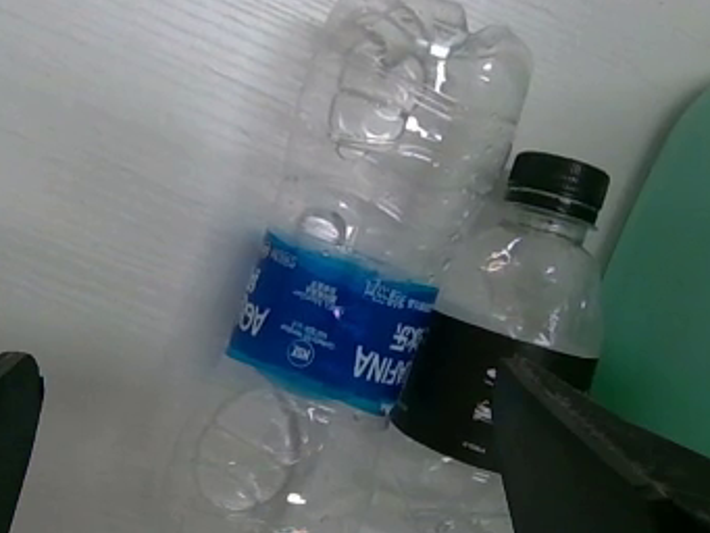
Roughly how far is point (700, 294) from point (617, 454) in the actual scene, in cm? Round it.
18 cm
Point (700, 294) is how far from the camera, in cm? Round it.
26 cm
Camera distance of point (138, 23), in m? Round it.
0.26 m
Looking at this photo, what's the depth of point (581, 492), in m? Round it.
0.11 m
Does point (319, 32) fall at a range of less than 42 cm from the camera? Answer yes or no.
Yes
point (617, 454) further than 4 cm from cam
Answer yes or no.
Yes
